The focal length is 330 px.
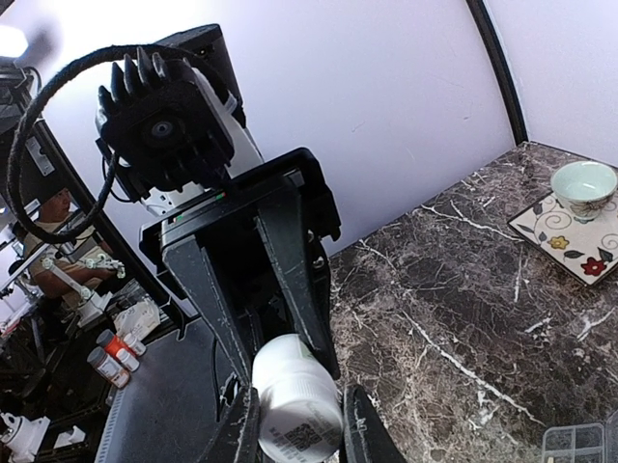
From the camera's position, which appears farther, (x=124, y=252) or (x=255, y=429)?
(x=124, y=252)

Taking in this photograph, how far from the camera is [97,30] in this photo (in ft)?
1.684

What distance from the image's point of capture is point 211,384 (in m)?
0.555

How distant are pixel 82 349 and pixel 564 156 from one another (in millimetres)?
4147

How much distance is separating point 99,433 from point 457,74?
1.177 metres

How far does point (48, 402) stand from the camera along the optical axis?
6.131 ft

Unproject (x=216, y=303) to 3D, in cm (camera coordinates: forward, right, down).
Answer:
(12.8, -3.3, 2.9)

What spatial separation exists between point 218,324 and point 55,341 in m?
4.080

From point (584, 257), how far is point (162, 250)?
512 millimetres

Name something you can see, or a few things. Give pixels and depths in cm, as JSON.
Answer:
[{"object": "patterned tile", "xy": [570, 230], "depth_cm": 40.3}]

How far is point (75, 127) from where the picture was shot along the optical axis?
22.97 inches

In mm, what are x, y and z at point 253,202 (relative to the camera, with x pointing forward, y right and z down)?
(145, -21, -13)

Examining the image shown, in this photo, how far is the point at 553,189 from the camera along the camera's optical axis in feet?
1.338

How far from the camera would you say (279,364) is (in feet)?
0.335

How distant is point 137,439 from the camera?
50.1cm

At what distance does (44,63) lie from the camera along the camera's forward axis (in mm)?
511

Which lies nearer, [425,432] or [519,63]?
[425,432]

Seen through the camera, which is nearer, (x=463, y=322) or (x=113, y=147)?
(x=113, y=147)
